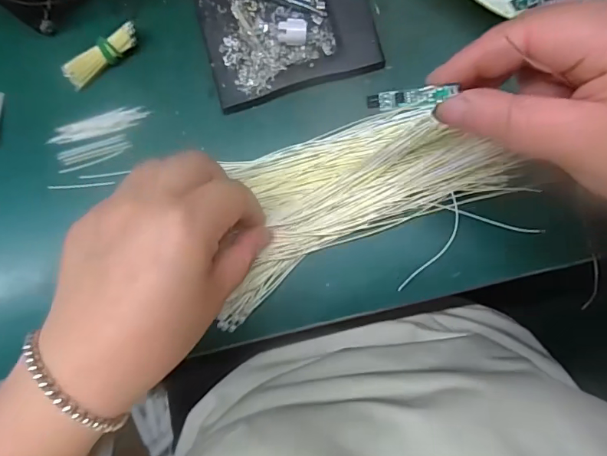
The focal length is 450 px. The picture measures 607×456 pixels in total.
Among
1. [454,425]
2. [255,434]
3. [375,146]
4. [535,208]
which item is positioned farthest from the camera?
[535,208]

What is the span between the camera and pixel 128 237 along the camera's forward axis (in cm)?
18.7

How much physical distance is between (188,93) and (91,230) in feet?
0.396

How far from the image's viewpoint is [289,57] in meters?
0.271

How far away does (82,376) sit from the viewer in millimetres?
178

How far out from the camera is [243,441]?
235mm

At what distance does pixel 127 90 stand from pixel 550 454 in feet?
0.959

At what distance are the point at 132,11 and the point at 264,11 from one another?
0.085 meters

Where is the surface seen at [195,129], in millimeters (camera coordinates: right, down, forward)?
(-67, -62, 281)

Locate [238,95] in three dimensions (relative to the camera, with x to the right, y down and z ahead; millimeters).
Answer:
(-39, -79, 268)

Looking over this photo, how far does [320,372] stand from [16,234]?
23.1cm

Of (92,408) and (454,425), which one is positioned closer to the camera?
(92,408)

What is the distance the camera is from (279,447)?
223mm

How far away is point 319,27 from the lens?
0.887 feet

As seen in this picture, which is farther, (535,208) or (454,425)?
(535,208)

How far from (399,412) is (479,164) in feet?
0.459

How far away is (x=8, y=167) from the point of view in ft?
0.961

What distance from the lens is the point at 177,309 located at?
0.193 m

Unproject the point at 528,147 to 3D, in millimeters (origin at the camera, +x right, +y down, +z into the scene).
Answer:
(85, -30, 174)

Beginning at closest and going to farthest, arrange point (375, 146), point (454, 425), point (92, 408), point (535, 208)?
point (92, 408) → point (454, 425) → point (375, 146) → point (535, 208)

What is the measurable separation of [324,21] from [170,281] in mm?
180

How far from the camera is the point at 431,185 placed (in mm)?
260

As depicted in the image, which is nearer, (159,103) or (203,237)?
(203,237)
